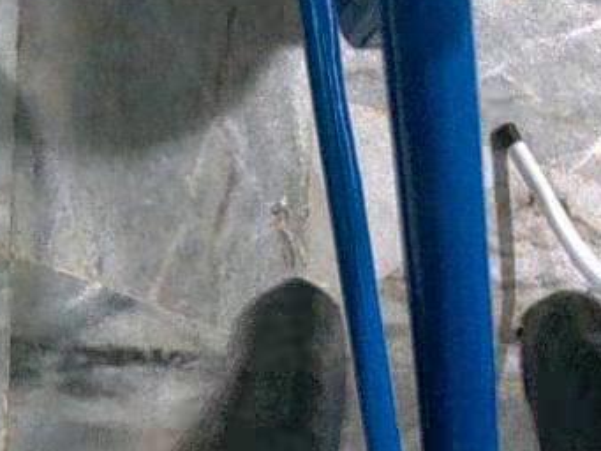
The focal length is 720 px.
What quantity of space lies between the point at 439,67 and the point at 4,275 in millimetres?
687

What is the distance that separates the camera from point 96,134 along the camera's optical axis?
72.5 centimetres

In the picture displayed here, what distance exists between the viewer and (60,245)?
710 millimetres

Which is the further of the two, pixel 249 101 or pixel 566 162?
pixel 566 162

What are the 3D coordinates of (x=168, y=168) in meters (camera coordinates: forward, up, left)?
(0.748, 0.056, 0.132)

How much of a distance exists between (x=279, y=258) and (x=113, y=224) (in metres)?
0.17

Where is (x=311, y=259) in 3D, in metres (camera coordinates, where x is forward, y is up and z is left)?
(0.802, -0.040, -0.013)

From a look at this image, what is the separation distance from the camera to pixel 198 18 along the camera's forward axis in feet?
2.49

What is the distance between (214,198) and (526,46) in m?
0.46

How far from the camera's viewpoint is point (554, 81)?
3.079ft

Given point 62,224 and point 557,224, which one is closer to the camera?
point 62,224

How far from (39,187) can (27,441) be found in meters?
0.24

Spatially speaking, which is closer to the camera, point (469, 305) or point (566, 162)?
point (469, 305)

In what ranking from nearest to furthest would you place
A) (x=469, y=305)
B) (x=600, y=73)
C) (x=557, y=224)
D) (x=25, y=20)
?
(x=469, y=305), (x=25, y=20), (x=557, y=224), (x=600, y=73)

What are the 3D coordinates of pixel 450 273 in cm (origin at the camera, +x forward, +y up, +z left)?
(7.6, -0.5, -1.6)

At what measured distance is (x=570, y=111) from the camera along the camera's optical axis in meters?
0.95

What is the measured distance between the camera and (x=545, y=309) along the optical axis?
102 mm

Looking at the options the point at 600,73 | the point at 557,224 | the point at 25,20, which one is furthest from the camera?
the point at 600,73

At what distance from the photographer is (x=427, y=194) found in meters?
0.07

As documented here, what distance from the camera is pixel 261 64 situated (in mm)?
784

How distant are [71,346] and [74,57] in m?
0.28

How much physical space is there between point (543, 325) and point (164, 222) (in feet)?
2.20

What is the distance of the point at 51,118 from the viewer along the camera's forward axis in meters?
0.71
